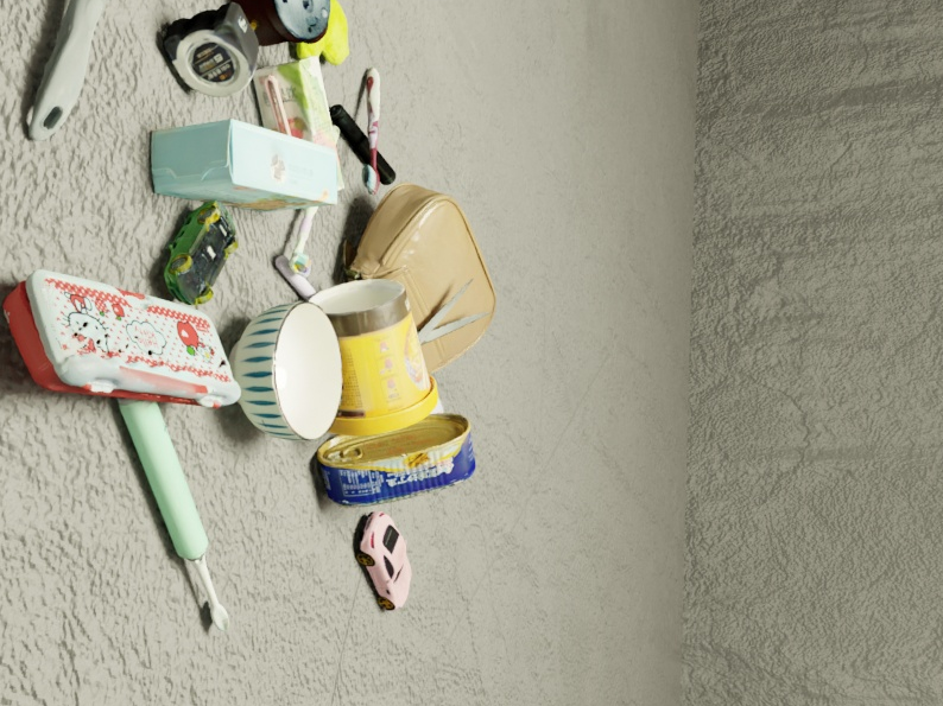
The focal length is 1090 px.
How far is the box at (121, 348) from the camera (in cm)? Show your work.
Opposite edges: (6, 320), (232, 372)
Real size ≈ 15.8 cm
Apparent size = √((232 − 6)² + (372 − 320)²) = 232 px
Depth = focal length × real size / apparent size = 1090 × 15.8 / 232 = 74.2 cm
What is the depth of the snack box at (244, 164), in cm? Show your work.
Opposite edges: (149, 152), (338, 176)
Real size ≈ 15.4 cm
Apparent size = √((338 − 149)² + (176 − 152)²) = 191 px
Depth = focal length × real size / apparent size = 1090 × 15.4 / 191 = 87.9 cm
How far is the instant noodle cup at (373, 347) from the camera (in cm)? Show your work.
Opposite edges: (363, 279), (388, 432)
Real size ≈ 14.2 cm
Apparent size = √((388 − 363)² + (432 − 279)²) = 155 px
Depth = focal length × real size / apparent size = 1090 × 14.2 / 155 = 99.9 cm
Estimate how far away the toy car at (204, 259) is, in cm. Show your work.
Opposite edges: (221, 203), (174, 299)
Real size ≈ 8.3 cm
Apparent size = √((221 − 174)² + (299 − 203)²) = 107 px
Depth = focal length × real size / apparent size = 1090 × 8.3 / 107 = 84.6 cm
